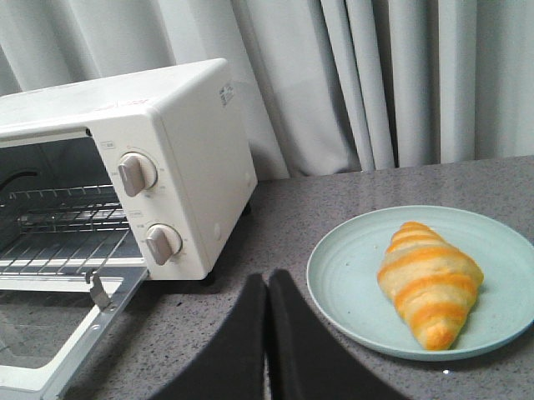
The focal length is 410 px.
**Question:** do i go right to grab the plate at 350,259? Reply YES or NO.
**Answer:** YES

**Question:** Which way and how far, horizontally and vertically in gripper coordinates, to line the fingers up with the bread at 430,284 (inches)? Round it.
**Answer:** right 5 in, then down 4 in

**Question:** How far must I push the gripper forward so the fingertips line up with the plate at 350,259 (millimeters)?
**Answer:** 281 mm

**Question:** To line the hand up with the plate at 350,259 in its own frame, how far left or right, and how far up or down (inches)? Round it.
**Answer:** right 4 in, then down 6 in

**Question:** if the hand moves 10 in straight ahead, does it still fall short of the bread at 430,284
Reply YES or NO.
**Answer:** NO

